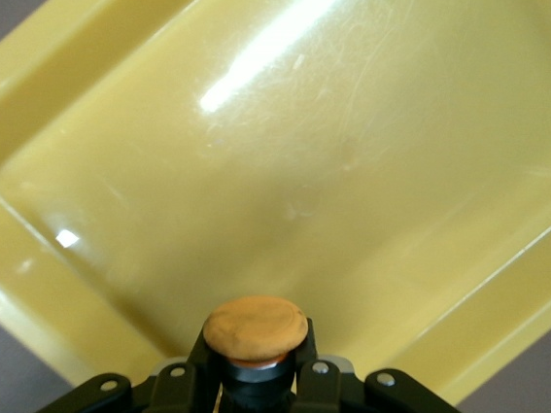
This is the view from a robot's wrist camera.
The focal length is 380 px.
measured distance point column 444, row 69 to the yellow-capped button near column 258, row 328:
0.157 meters
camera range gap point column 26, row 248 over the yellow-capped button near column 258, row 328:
0.047 meters
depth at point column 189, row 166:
0.186 meters
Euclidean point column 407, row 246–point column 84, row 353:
0.171 meters
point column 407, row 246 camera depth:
0.207 meters
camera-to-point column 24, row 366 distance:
0.196 meters
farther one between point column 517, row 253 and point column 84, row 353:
point column 517, row 253
